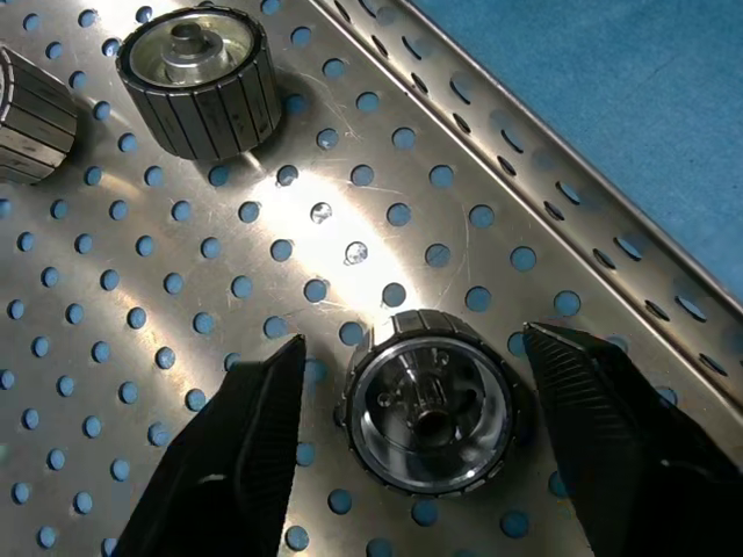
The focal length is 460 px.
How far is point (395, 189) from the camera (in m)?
0.133
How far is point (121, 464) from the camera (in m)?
0.129
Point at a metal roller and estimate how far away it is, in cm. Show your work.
Location: (194, 69)
Opposite edges: (138, 109), (269, 57)
Size in the image = √((269 − 138)² + (109 − 57)²) = 141 px
Real size ≈ 3.8 cm
Depth = focal length × real size ÷ size in the image = 460 × 3.8 ÷ 141 = 12.4 cm
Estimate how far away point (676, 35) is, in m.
0.137
